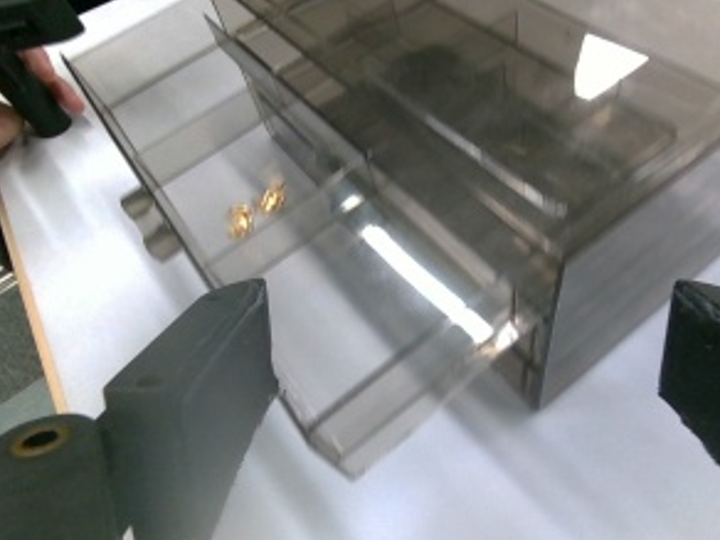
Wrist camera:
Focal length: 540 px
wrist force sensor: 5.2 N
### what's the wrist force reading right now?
5.2 N

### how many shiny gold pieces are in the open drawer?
There are two shiny gold pieces in the drawer.

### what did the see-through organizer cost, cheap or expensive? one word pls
Unknown

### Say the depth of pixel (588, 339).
18.2 cm

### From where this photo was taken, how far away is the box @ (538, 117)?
15.6 cm

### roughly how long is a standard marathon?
About 42.2 km

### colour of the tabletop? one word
White

